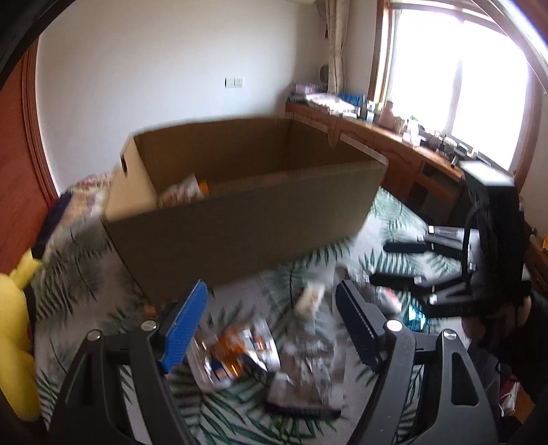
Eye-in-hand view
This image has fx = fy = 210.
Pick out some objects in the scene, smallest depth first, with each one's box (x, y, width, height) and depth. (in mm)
clear plastic package: [265, 304, 82, 116]; 134 mm
clear plastic package: [187, 317, 93, 75]; 148 mm
cardboard box: [103, 116, 283, 185]; 168 mm
blue plastic wrapper: [404, 304, 23, 28]; 193 mm
wooden cabinet: [372, 134, 51, 68]; 1102 mm
pink bottle: [378, 101, 17, 29]; 1320 mm
white light switch: [225, 77, 18, 11]; 1591 mm

